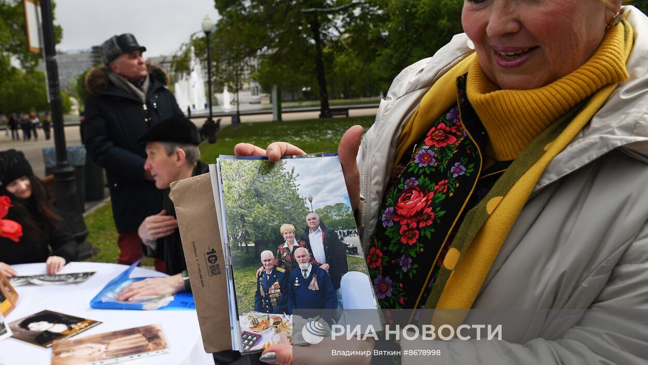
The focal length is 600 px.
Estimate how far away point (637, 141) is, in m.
0.653
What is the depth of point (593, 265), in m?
0.664
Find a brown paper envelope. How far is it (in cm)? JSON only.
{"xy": [203, 259], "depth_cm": 76.1}
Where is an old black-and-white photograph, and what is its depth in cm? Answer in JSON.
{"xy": [49, 327], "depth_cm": 128.0}
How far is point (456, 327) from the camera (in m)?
0.721
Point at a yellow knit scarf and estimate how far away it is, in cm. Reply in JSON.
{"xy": [506, 146], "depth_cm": 76.1}
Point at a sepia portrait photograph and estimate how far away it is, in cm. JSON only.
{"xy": [107, 347], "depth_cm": 117.5}
